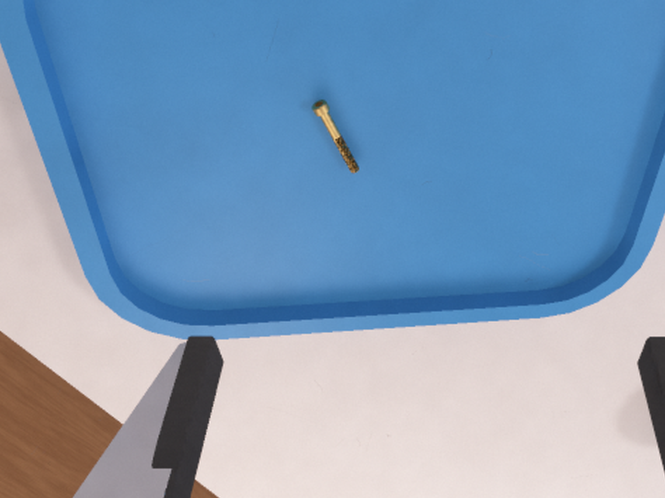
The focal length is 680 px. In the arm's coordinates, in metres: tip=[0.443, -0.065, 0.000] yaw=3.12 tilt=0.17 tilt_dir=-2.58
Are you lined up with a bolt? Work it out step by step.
Bolt: pixel (334, 133)
Where the gripper would land: (387, 113)
Offset right in the picture ≈ -0.016 m
Offset up in the picture ≈ -0.003 m
Picture right, in the arm's axes = (cos(yaw), sin(yaw)) = (cos(3.12), sin(3.12)) = (-1.000, 0.022)
Picture up, in the arm's axes = (-sin(yaw), cos(yaw)) = (-0.022, -1.000)
Move = offset right × picture right + offset up × picture up = -0.016 × (-1.000, 0.022) + (-0.003) × (-0.022, -1.000) = (0.016, 0.003) m
Goal = tip + move = (0.443, -0.065) + (0.016, 0.003) = (0.459, -0.062) m
Length of the move = √(0.016² + 0.003²) = 0.016 m
Lined up (within 0.02 m)? 0.016 < 0.02, so yes
